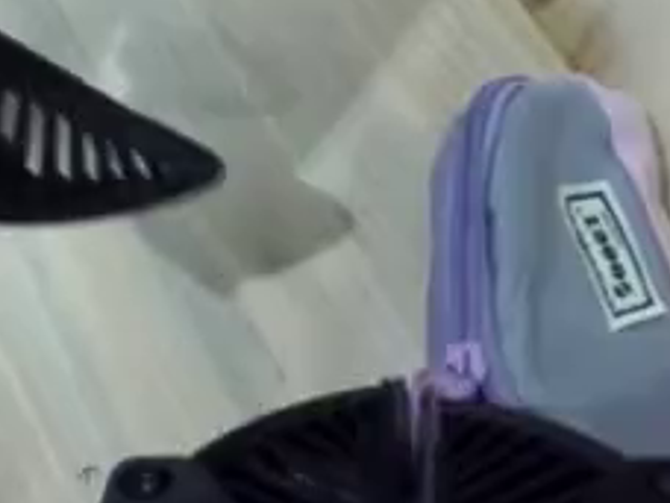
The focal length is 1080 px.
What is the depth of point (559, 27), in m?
0.350
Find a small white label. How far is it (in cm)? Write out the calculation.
Location: (600, 227)
Opposite edges: (583, 182), (639, 322)
Apparent span = sqrt((639 - 583)^2 + (322 - 182)^2) = 151 px
True span ≈ 3.9 cm
Depth = focal length * true span / apparent span = 1080 * 3.9 / 151 = 27.9 cm
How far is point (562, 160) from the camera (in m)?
0.275
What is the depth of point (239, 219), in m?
0.381
